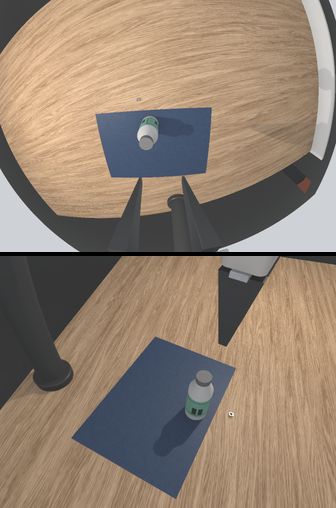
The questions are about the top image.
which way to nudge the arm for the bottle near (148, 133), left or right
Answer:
Left, judging by the image.
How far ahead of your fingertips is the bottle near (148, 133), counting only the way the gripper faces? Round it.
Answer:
About 16 centimeters, forward only.
